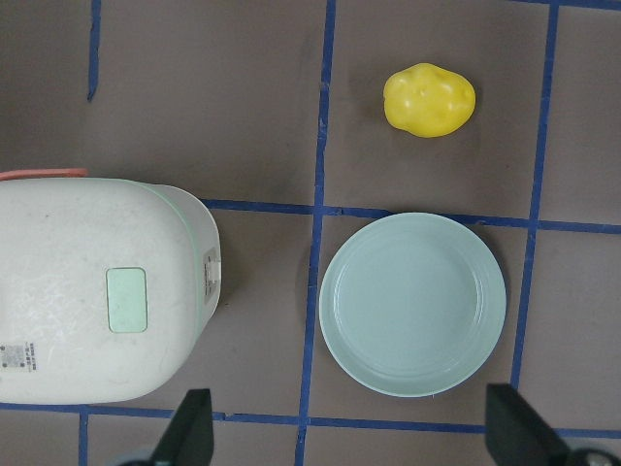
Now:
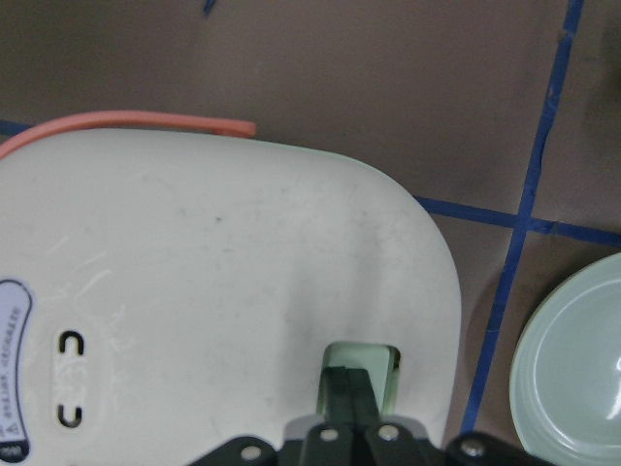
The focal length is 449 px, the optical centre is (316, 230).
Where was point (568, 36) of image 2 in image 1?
[326, 86]
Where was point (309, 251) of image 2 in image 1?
[91, 226]
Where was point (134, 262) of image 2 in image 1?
[10, 240]
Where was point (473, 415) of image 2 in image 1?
[309, 349]
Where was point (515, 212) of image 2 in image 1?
[312, 203]
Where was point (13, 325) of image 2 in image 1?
out of view
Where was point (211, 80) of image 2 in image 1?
[98, 142]
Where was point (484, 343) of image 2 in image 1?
[308, 296]
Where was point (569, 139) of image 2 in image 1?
[338, 151]
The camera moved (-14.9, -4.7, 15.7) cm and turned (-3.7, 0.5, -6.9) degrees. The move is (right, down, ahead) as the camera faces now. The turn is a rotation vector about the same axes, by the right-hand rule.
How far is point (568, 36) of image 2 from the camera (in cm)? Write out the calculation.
In image 1: (326, 86)
Lens distortion: small
Without the rotation = (326, 86) rotated by (3.7, -0.5, 6.9) degrees = (342, 56)
Disparity in x = 342 - 568 = -226 px
Pixels from centre = 342 - 316 = 26 px
Depth = (focal length * move right - pixels from centre * move ahead) / disparity = (449 * (-14.9) - 26 * 15.7) / (-226) = (-6690.1 - 408.2) / (-226) = -7098.3 / (-226) = 31.4 cm
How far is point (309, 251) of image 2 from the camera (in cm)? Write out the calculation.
In image 1: (91, 226)
Lens distortion: small
Without the rotation = (91, 226) rotated by (3.7, -0.5, 6.9) degrees = (89, 169)
Disparity in x = 89 - 309 = -220 px
Pixels from centre = 89 - 316 = -227 px
Depth = (focal length * move right - pixels from centre * move ahead) / disparity = (449 * (-14.9) - (-227) * 15.7) / (-220) = (-6690.1 - (-3563.9)) / (-220) = -3126.2 / (-220) = 14.2 cm
